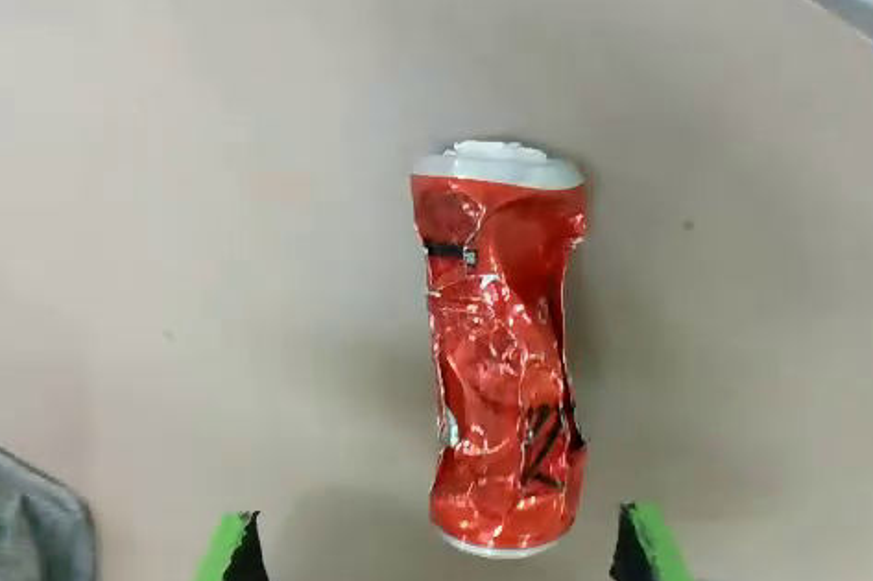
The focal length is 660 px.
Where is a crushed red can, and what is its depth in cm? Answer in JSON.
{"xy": [499, 207], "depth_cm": 17.5}
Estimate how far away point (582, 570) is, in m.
0.259
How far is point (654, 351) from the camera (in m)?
0.230
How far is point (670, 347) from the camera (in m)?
0.229
